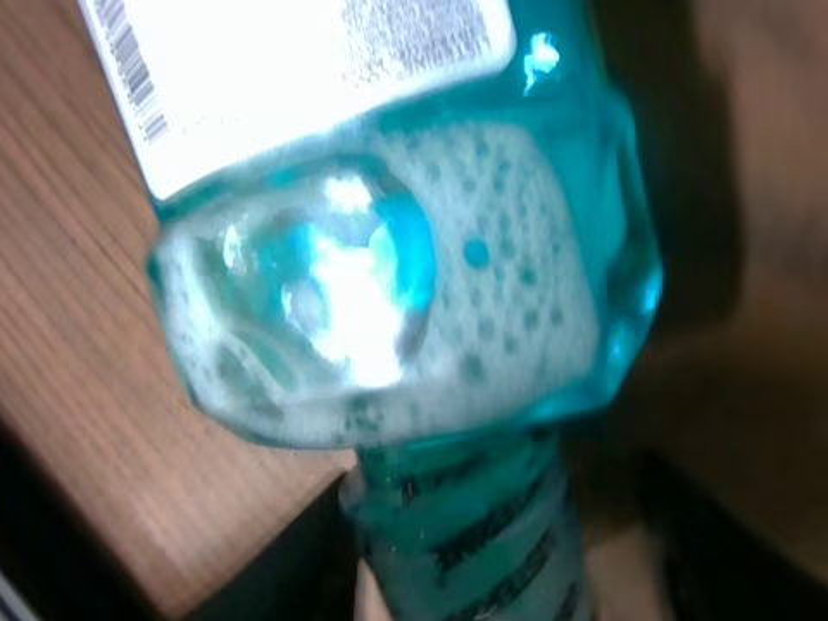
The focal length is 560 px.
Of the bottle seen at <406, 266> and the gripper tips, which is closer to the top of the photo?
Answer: the bottle seen at <406, 266>
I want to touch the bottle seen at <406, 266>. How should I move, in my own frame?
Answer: 0.8 cm to the left, 5.1 cm up, 1.7 cm back
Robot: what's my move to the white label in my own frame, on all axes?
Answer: 2.8 cm to the left, 6.9 cm up, 0.4 cm back
